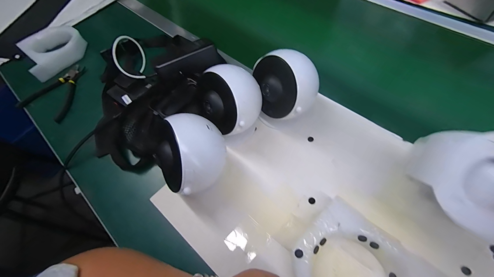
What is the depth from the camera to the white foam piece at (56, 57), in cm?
52.5
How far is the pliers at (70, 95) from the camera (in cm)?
48.0
